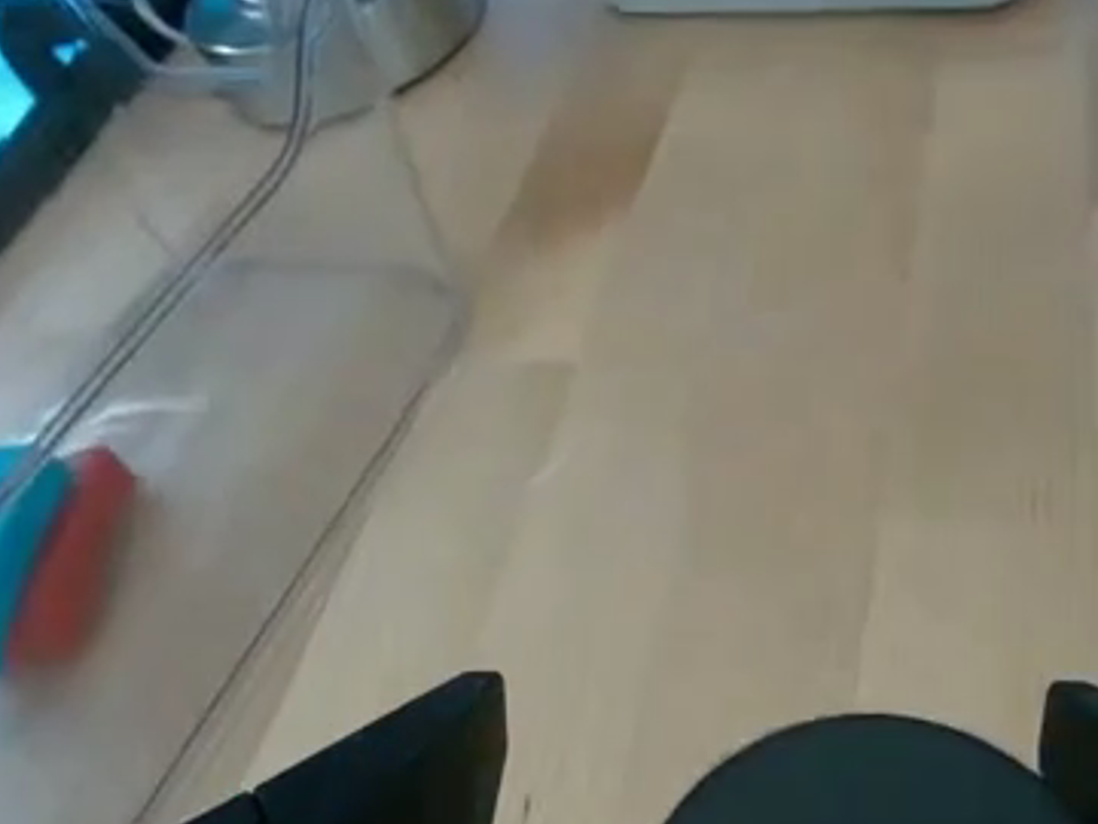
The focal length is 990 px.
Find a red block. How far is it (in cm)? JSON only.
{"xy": [53, 624], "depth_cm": 26.4}
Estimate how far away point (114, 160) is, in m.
0.442
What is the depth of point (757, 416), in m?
0.262
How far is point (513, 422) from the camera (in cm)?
28.2
